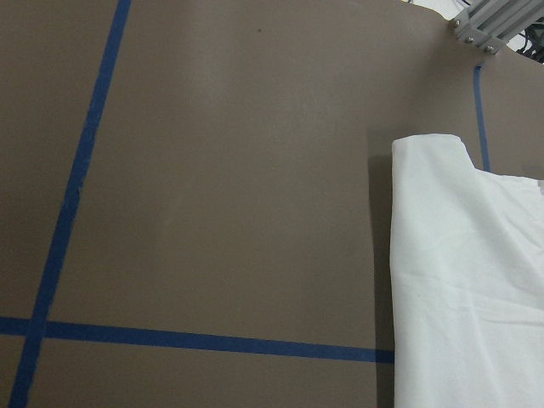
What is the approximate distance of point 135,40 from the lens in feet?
1.057

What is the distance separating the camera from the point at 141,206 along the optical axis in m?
0.282

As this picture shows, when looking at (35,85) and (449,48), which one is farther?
(449,48)

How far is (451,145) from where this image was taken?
1.260 ft

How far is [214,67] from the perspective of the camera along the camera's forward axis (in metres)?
0.342

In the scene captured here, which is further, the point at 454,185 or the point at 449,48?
the point at 449,48

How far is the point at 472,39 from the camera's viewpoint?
48.0 cm

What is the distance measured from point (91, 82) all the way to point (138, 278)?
6.01 inches

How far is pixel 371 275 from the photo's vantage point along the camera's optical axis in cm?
33.6

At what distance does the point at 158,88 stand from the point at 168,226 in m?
0.114

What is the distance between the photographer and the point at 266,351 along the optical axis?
283 mm

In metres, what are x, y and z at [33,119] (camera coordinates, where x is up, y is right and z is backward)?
(0.060, -0.166, -0.274)

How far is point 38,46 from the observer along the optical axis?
291 millimetres

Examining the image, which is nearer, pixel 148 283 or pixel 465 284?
pixel 148 283

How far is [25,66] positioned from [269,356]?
0.273 metres

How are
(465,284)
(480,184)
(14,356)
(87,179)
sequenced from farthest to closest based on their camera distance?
1. (480,184)
2. (465,284)
3. (87,179)
4. (14,356)

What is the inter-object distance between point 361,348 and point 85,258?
0.703ft

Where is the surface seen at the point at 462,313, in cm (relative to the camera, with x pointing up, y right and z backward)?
(-9.3, 16.6, -34.4)

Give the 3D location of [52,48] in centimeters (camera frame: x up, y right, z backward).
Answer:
(11.8, -16.5, -29.4)

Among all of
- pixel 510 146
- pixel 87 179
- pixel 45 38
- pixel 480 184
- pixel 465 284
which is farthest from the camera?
pixel 510 146

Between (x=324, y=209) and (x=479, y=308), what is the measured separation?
169 millimetres

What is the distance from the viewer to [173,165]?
0.301 meters

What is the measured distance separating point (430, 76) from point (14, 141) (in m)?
0.409
